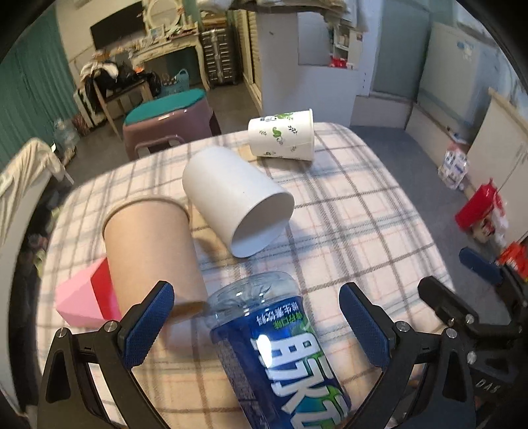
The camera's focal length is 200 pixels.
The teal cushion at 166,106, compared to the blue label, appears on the left side in the image.
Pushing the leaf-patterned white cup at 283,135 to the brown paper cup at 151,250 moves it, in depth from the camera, closer
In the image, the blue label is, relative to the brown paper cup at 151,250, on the right.
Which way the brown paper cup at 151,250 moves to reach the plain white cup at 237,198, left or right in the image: right.
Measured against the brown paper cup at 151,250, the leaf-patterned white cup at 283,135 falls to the right in the image.
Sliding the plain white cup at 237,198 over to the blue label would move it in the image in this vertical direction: down.
